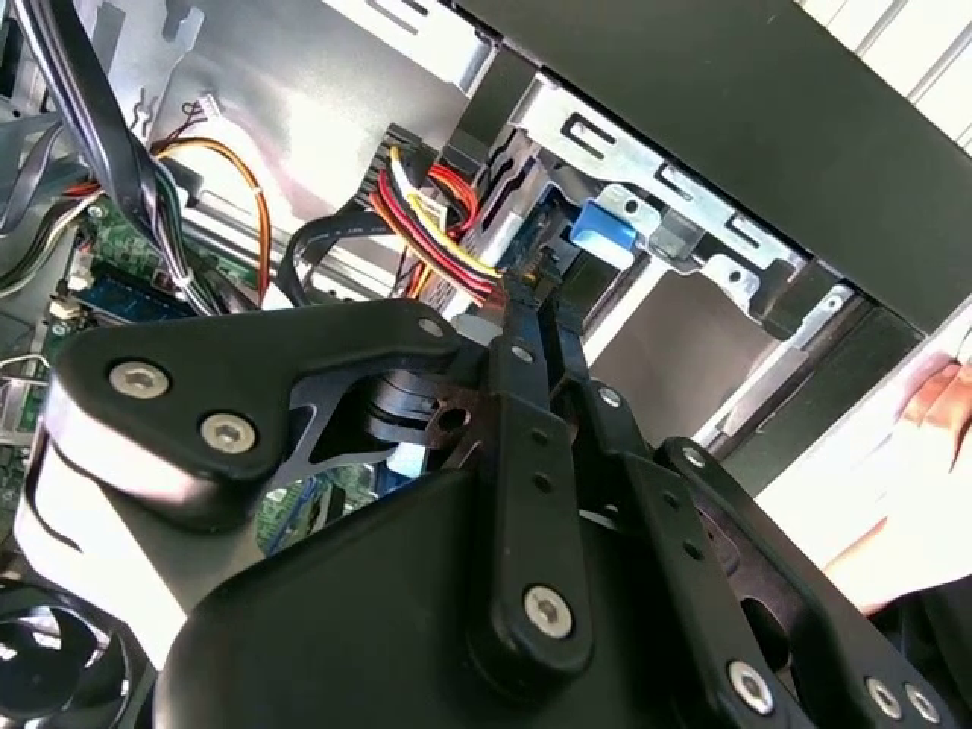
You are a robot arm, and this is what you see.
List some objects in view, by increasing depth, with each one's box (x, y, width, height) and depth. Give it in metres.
1. open metal computer case: [0, 0, 972, 530], 0.145 m
2. blue plastic latch: [570, 200, 68, 70], 0.149 m
3. multicolored wire bundle: [369, 147, 131, 158], 0.157 m
4. black cable bundle: [0, 122, 64, 113], 0.206 m
5. black cable bundle: [14, 0, 229, 316], 0.207 m
6. black cable bundle: [0, 202, 76, 90], 0.289 m
7. green circuit board: [80, 200, 177, 93], 0.290 m
8. green circuit board: [17, 322, 62, 112], 0.312 m
9. green circuit board: [257, 465, 120, 89], 0.373 m

